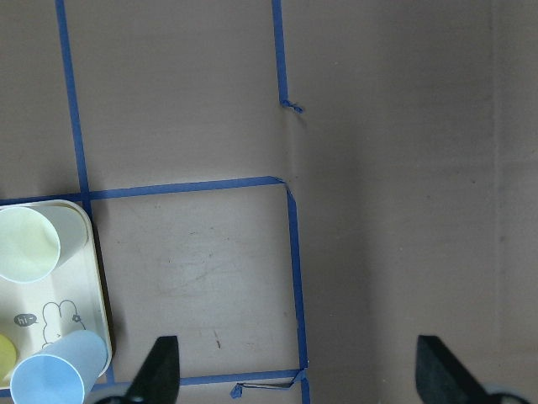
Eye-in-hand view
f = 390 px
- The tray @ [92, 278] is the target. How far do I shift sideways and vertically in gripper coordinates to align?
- 229 millimetres to the left / 67 millimetres down
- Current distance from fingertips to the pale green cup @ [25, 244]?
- 427 millimetres
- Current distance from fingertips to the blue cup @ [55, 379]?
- 417 millimetres
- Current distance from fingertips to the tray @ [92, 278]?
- 383 millimetres
